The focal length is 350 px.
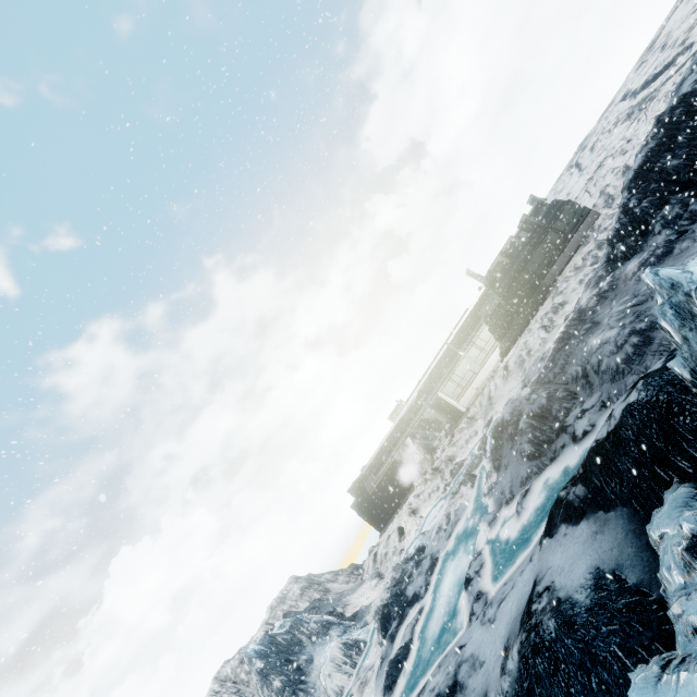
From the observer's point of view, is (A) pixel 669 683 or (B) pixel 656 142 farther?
(B) pixel 656 142

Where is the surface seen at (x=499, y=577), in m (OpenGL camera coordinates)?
(4.67, -7.10, -10.80)

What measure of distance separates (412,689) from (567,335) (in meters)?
13.8

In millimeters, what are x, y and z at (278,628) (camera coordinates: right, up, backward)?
(-5159, -20595, -25594)

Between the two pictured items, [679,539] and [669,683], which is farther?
[679,539]

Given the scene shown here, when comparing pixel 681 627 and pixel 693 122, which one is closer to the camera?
pixel 681 627

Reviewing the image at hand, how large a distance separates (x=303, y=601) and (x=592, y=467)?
92.2ft

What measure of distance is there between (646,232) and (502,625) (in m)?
16.1

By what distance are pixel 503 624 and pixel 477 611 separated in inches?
87.0

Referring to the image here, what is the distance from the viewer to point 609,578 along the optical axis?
601cm

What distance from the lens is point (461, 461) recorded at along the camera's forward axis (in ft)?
79.4

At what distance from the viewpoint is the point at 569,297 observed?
23.1 metres

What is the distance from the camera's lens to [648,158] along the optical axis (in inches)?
615

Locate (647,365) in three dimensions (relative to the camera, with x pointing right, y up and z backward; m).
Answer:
(8.28, -0.47, -9.66)

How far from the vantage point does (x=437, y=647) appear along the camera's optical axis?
11672 mm

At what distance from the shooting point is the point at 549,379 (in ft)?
45.2

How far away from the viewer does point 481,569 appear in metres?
11.7

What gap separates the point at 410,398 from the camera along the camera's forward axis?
3534cm

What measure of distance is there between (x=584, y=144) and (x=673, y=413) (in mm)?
58174

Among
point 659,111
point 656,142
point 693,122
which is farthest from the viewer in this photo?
point 659,111

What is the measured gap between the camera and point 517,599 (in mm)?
8297

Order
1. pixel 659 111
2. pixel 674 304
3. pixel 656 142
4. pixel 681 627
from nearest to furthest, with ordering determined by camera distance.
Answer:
pixel 674 304, pixel 681 627, pixel 656 142, pixel 659 111

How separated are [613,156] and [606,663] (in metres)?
41.9
